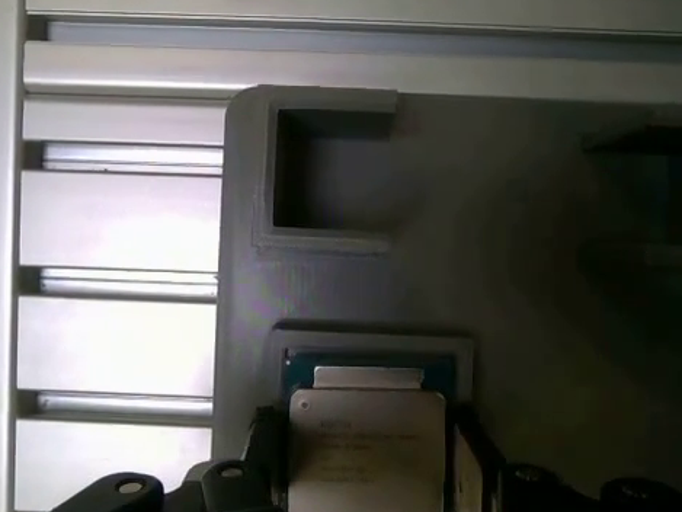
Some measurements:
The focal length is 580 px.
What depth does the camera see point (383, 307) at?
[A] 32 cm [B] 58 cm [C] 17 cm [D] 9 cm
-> [C]
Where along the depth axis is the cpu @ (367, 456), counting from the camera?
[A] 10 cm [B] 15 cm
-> [B]
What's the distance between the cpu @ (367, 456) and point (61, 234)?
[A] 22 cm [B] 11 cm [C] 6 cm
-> [B]
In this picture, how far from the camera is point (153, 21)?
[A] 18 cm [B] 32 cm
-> [A]
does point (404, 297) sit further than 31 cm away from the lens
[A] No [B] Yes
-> [A]
